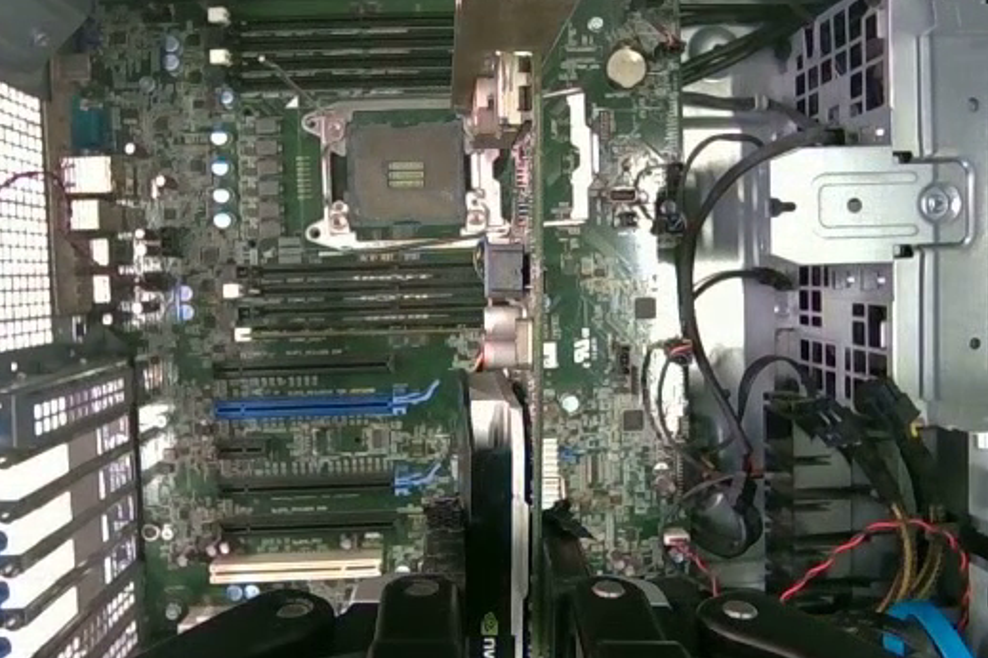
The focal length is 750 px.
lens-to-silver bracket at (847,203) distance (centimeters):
31.2
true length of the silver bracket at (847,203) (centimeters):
8.6
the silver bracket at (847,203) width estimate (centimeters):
4.7
